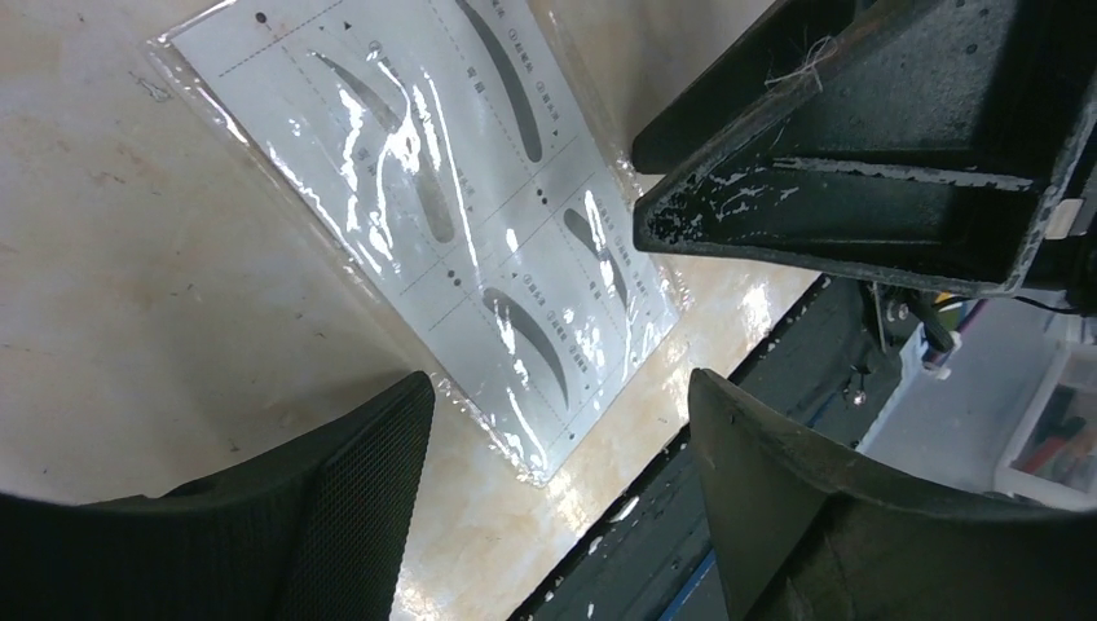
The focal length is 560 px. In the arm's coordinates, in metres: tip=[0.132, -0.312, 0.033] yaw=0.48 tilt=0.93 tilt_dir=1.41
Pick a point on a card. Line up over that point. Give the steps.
Card: pixel (441, 207)
Where the gripper would land: (505, 363)
Error right in the image ≈ -0.020 m
Error up in the image ≈ 0.046 m
Image right, in the arm's axes = (cos(yaw), sin(yaw)) = (cos(0.48), sin(0.48)) = (0.887, 0.462)
Image up, in the arm's axes = (-sin(yaw), cos(yaw)) = (-0.462, 0.887)
Move = error right × image right + error up × image up = -0.020 × (0.887, 0.462) + 0.046 × (-0.462, 0.887) = (-0.039, 0.032) m
New position = tip + move = (0.132, -0.312) + (-0.039, 0.032) = (0.093, -0.280) m
Length of the move = √((-0.039)² + 0.032²) = 0.050 m
Lined up before moving (within 0.02 m)? 0.050 ≥ 0.02, so no
